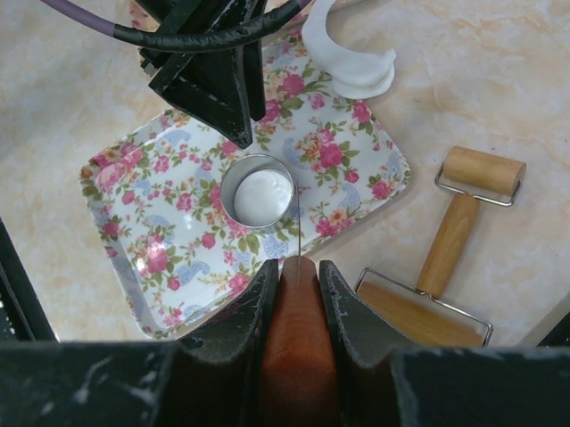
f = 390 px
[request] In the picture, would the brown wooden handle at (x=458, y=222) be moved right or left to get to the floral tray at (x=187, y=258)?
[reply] left
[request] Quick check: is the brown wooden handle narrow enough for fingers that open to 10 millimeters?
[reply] no
